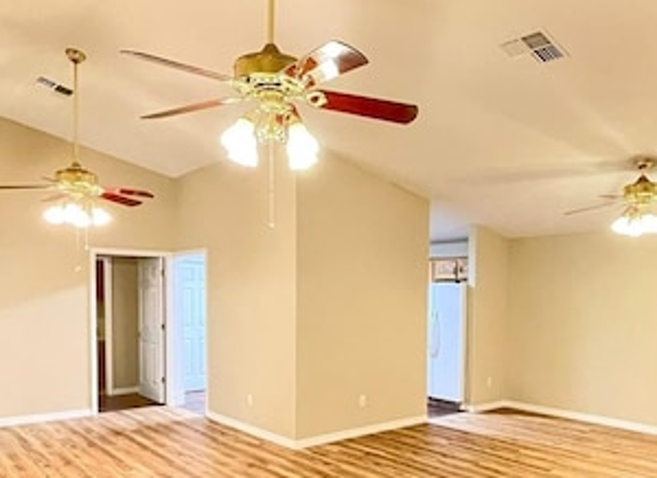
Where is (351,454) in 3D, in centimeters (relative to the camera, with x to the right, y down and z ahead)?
(24, 213, 570)

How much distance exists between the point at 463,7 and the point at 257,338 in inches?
165

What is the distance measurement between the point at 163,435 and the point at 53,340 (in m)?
1.97

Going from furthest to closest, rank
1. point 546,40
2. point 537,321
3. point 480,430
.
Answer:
point 537,321 → point 480,430 → point 546,40

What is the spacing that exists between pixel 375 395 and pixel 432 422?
3.23 feet

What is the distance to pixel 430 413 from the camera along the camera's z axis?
301 inches

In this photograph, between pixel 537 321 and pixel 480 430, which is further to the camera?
pixel 537 321

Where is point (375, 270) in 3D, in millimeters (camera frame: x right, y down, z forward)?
(551, 389, 6695)

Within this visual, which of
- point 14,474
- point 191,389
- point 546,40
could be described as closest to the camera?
point 546,40

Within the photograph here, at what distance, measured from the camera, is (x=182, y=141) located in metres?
7.08

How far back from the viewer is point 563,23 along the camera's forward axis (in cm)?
342

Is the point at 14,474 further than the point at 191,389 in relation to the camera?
No

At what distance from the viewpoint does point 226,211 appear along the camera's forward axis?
730cm

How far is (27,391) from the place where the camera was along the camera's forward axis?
7.32 metres

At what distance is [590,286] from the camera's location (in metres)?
7.29

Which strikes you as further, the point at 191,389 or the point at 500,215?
the point at 191,389

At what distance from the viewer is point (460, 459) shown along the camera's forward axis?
217 inches

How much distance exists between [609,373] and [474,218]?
8.37 ft

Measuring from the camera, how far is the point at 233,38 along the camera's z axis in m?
4.32

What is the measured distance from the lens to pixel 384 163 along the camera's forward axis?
6309mm

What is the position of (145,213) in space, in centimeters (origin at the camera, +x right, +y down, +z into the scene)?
(-234, -26, 823)

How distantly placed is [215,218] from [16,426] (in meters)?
3.32

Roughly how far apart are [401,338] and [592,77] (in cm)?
381
